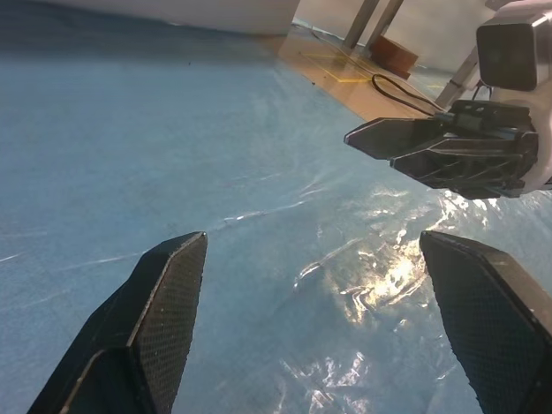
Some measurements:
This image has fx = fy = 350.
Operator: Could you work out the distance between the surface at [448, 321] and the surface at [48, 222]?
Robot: 212 mm
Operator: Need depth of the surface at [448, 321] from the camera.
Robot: 90 mm
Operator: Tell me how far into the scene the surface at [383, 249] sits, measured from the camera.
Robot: 317 mm
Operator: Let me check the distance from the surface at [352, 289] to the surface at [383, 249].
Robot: 71 mm
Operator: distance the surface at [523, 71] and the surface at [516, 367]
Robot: 197 mm
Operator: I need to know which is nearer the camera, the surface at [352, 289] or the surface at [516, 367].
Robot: The surface at [516, 367]
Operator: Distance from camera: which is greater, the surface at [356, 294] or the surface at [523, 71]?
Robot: The surface at [356, 294]
